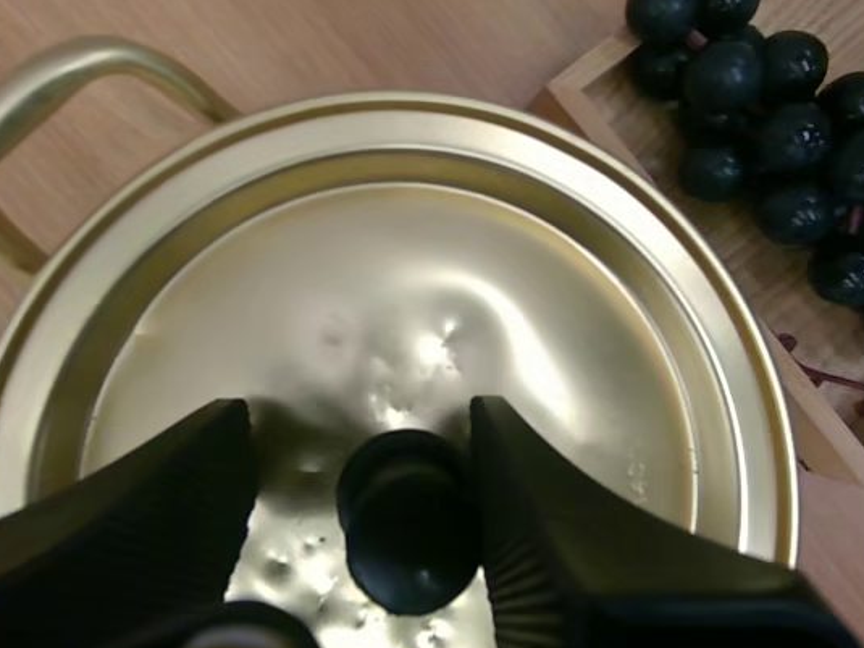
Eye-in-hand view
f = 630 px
Side to side, the width of the small black knob is about 2.3 centimetres.
Between the round golden metal lid and the small black knob, the nearer to the camera turns out to be the small black knob.
The actual length of the small black knob is close to 3.3 centimetres.
